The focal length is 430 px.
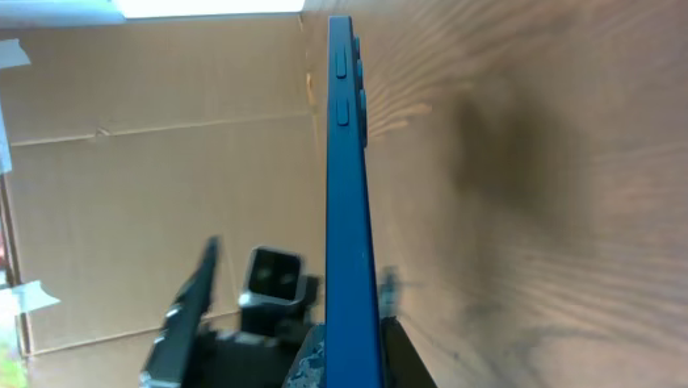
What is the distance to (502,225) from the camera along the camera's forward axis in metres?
0.328

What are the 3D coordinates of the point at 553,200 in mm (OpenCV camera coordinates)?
(134, 4, 272)

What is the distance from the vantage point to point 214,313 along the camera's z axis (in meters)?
0.795

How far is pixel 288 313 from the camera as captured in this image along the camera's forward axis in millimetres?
292

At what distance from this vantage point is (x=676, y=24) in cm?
18.5

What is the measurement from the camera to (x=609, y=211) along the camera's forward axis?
23.1cm

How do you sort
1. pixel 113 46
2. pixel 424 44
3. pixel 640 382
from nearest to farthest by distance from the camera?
1. pixel 640 382
2. pixel 424 44
3. pixel 113 46

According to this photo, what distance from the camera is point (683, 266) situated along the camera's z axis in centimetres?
19.6

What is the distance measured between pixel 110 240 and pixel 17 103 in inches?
11.06

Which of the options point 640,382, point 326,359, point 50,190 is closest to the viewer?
point 326,359

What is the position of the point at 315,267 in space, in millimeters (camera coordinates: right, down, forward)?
(-57, 148, 858)

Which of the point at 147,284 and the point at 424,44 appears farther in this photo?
the point at 147,284

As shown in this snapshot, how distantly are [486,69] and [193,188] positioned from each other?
2.051 feet

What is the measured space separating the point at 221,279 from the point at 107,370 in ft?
0.800

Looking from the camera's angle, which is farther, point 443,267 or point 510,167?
point 443,267

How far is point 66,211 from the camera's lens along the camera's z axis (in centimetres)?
73.7

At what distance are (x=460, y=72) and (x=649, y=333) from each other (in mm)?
226

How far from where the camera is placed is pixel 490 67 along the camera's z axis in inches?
12.30

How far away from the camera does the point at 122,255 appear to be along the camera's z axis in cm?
75.5

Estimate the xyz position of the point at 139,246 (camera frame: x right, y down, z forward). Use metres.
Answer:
(-0.368, 0.095, 0.764)

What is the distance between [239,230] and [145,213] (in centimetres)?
17.1
